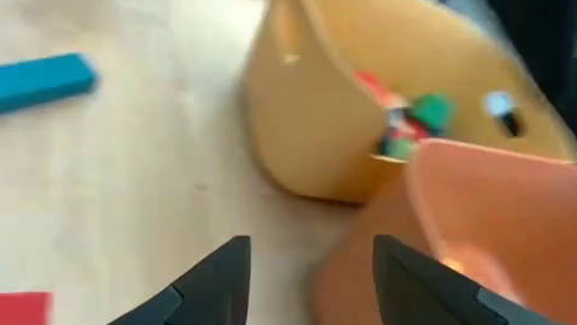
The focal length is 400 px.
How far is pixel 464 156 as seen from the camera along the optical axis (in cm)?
25.0

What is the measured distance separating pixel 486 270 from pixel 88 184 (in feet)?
1.185

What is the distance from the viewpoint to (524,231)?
1.228 ft

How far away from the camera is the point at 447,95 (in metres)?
0.454

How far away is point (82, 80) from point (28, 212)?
9.6 cm

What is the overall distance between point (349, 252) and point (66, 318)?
15.0cm

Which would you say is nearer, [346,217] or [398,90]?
[346,217]

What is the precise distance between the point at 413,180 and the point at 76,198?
0.184m

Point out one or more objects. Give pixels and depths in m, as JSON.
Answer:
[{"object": "yellow bin", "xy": [365, 97], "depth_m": 0.223}]

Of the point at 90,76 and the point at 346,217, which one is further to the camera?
the point at 346,217

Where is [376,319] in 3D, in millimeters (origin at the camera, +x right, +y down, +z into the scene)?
(44, 79, 197)

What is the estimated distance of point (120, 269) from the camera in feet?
0.693

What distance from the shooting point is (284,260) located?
0.893 ft

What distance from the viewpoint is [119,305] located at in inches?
7.87

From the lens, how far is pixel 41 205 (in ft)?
0.686

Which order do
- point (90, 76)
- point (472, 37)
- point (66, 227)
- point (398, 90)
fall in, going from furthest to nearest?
1. point (398, 90)
2. point (472, 37)
3. point (90, 76)
4. point (66, 227)

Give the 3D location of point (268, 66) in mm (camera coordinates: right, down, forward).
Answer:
(-15, -70, 296)

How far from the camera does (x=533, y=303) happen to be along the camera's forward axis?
368mm
